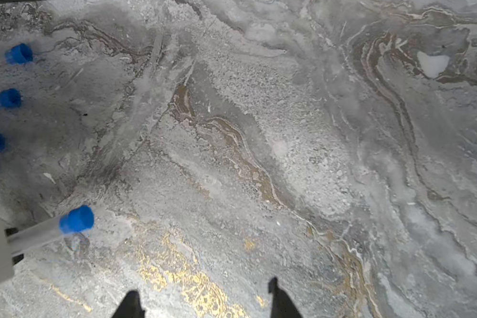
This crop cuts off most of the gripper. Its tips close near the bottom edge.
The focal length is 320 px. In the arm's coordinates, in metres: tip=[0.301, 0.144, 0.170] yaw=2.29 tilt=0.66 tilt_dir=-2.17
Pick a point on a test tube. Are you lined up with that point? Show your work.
Test tube: at (16, 56)
Spot straight below the gripper: (251, 236)
Offset right in the image: about -0.221 m
Offset up in the image: about 0.148 m
Image right, in the arm's axes = (cos(yaw), sin(yaw)) = (cos(2.29), sin(2.29)) = (-0.659, 0.752)
Image up, in the arm's axes = (-sin(yaw), cos(yaw)) = (-0.752, -0.659)
Move = offset right * image right + offset up * image up = -0.221 * (-0.659, 0.752) + 0.148 * (-0.752, -0.659) = (0.034, -0.264) m
Goal = tip + move = (0.301, 0.144) + (0.034, -0.264) = (0.335, -0.120) m
Length of the move = sqrt(0.034^2 + (-0.264)^2) = 0.266 m
Lined up (within 0.02 m)? 0.266 >= 0.02, so no
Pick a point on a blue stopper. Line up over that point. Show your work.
Blue stopper: at (7, 100)
Spot straight below the gripper: (251, 236)
Offset right in the image: about -0.226 m
Offset up in the image: about 0.108 m
Image right, in the arm's axes = (cos(yaw), sin(yaw)) = (cos(2.29), sin(2.29)) = (-0.659, 0.752)
Image up, in the arm's axes = (-sin(yaw), cos(yaw)) = (-0.752, -0.659)
Move = offset right * image right + offset up * image up = -0.226 * (-0.659, 0.752) + 0.108 * (-0.752, -0.659) = (0.068, -0.241) m
Goal = tip + move = (0.301, 0.144) + (0.068, -0.241) = (0.369, -0.097) m
Length of the move = sqrt(0.068^2 + (-0.241)^2) = 0.250 m
Already lined up (within 0.02 m)? 0.250 >= 0.02, so no
